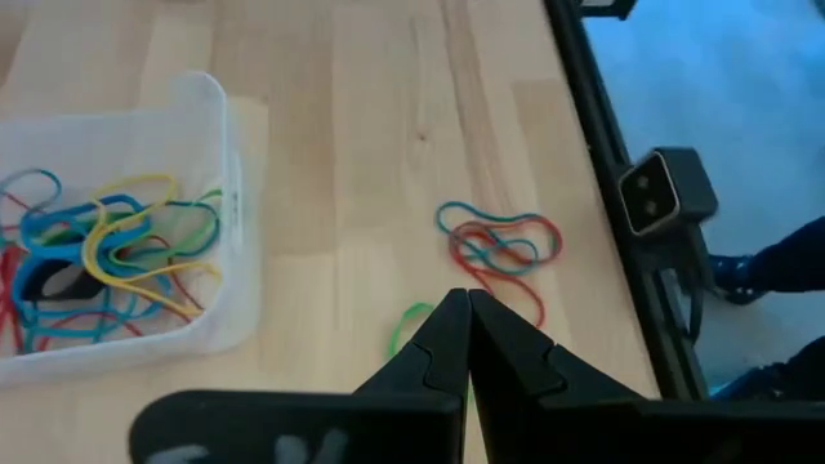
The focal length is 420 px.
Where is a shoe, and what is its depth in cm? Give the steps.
Location: (728, 266)
Edges: (733, 256), (743, 304)
Size in the image = √((743 − 733)² + (304 − 256)²) = 49 px
Actual size ≈ 13.0 cm
Depth = focal length × actual size / size in the image = 420 × 13.0 / 49 = 111.4 cm
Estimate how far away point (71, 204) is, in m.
0.26
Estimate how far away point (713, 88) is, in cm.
141.2
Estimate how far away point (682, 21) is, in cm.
153.6
